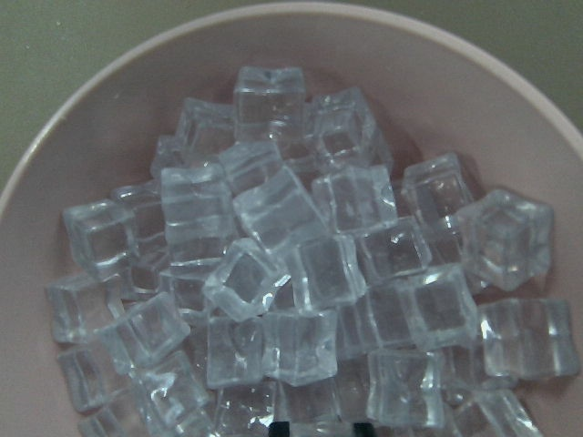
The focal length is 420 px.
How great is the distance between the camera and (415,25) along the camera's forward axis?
11.6 centimetres

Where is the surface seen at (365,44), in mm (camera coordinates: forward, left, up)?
(130, -23, 54)

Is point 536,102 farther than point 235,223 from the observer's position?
No

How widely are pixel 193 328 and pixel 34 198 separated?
0.236 feet

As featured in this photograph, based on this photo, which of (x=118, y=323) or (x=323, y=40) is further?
(x=118, y=323)

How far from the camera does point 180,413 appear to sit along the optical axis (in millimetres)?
161

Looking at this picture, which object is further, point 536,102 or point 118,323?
point 118,323

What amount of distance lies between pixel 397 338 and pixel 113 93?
129 millimetres

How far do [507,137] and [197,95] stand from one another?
106 millimetres

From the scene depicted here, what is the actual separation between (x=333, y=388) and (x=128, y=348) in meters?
0.079

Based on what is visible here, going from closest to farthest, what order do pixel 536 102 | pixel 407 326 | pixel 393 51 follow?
pixel 536 102 → pixel 393 51 → pixel 407 326

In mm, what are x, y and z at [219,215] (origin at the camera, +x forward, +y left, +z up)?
(154, 27, 2)

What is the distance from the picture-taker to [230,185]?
0.506 feet

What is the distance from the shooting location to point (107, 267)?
160 millimetres

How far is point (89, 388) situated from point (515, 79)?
174mm

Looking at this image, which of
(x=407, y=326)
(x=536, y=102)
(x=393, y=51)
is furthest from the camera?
(x=407, y=326)

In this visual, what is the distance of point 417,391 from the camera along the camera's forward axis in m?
0.149

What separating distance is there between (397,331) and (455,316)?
0.021m

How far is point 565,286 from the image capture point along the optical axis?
5.17 inches

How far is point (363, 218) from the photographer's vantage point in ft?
0.496

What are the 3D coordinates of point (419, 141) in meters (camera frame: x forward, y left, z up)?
(0.163, -0.049, 0.031)

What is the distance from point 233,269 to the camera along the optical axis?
0.506 feet

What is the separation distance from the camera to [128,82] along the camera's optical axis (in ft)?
0.463
